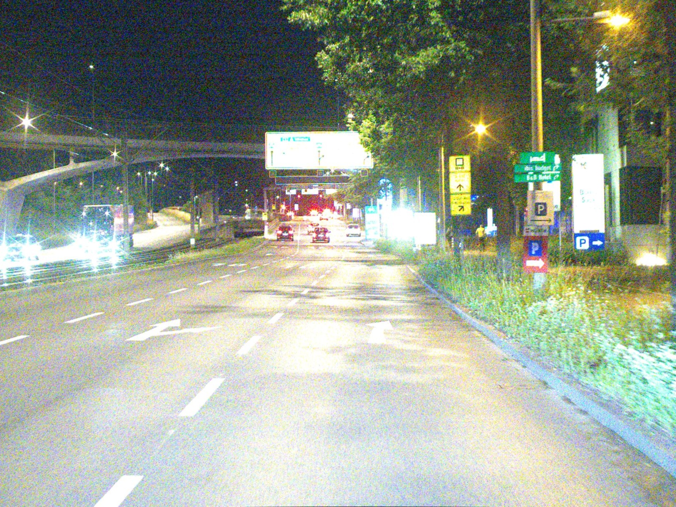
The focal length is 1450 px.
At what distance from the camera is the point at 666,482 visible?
350 inches

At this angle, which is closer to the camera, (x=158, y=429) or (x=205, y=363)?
(x=158, y=429)

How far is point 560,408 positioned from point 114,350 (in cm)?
747

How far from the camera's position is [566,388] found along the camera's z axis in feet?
46.1

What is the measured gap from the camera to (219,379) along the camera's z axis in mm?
15117

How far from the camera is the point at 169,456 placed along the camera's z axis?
32.6ft

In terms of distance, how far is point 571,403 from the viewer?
13.2 m

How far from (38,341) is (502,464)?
1108 cm

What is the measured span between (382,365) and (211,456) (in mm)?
7072

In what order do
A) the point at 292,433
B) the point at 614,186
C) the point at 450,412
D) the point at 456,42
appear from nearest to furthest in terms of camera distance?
the point at 292,433
the point at 450,412
the point at 456,42
the point at 614,186

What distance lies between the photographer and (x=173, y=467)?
9.47 m

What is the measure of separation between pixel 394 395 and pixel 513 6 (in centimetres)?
1897

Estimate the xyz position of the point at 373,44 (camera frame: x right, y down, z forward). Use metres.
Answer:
(0.72, -4.23, 29.45)

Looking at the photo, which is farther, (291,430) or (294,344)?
(294,344)

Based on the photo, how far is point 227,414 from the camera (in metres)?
12.2

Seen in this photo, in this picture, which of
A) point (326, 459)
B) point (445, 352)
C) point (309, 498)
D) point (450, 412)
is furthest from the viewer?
point (445, 352)

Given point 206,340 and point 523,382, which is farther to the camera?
point 206,340

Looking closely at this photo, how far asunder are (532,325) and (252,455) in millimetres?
11047

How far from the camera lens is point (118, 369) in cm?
1592

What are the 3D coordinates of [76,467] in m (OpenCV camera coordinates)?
(-1.68, 1.37, 9.33)

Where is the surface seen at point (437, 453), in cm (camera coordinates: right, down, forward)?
(70, 140, 1018)

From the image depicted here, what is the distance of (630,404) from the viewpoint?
11.8m

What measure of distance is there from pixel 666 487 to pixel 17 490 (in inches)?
153
